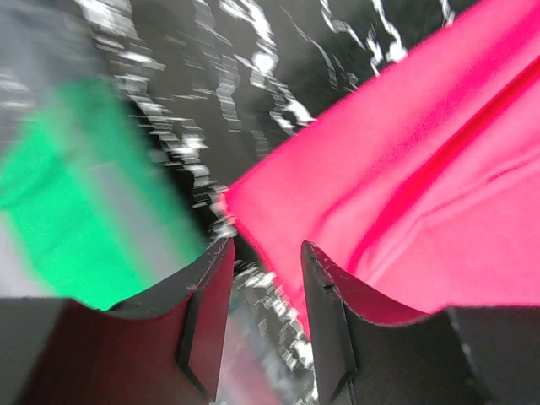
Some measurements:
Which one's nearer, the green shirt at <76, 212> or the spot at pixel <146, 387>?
spot at pixel <146, 387>
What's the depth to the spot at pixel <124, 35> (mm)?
238
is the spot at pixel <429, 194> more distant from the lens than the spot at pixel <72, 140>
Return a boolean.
True
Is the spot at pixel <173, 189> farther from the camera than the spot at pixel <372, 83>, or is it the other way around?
spot at pixel <173, 189>
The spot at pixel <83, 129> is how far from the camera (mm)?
179
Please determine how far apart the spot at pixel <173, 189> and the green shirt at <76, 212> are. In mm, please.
90
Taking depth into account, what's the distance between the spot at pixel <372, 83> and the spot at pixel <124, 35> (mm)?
181
